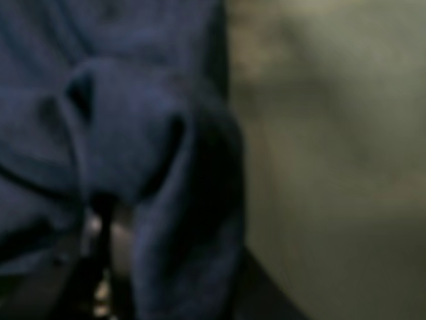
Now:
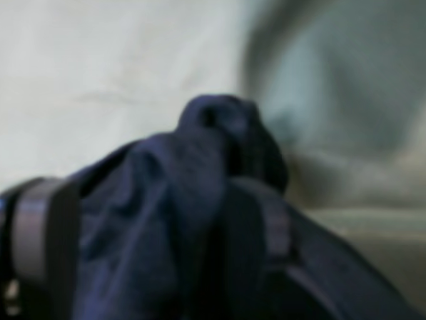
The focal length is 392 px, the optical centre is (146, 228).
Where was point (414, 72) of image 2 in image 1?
out of view
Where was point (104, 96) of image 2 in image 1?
out of view
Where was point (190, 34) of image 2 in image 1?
out of view
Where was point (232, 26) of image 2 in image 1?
out of view
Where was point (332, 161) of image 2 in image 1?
out of view
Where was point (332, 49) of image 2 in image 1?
out of view
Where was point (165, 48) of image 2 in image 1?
out of view
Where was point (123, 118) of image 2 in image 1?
out of view
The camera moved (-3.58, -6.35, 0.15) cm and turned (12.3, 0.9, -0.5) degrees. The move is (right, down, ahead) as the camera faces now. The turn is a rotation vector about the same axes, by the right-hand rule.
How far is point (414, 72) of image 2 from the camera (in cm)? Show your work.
In image 1: out of view, so can't triangulate
Depth by eye ≈ 18.1 cm
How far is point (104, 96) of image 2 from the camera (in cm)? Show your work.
In image 1: out of view, so can't triangulate
Depth by eye ≈ 21.4 cm
